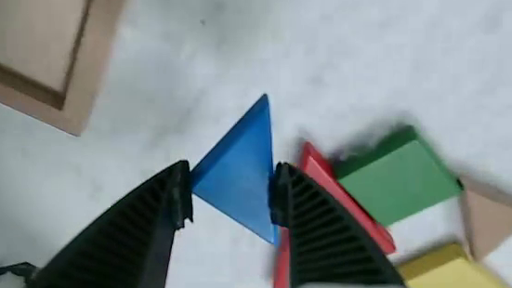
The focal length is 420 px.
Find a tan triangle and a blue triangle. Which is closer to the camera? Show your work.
Tan triangle: at (488, 206), depth ≈ 16.8 cm
Blue triangle: at (231, 177), depth ≈ 12.2 cm
Compare the depths: 12.2 < 16.8
Closer: blue triangle
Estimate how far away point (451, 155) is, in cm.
16.8
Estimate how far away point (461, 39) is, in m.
0.141
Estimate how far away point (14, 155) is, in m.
0.192
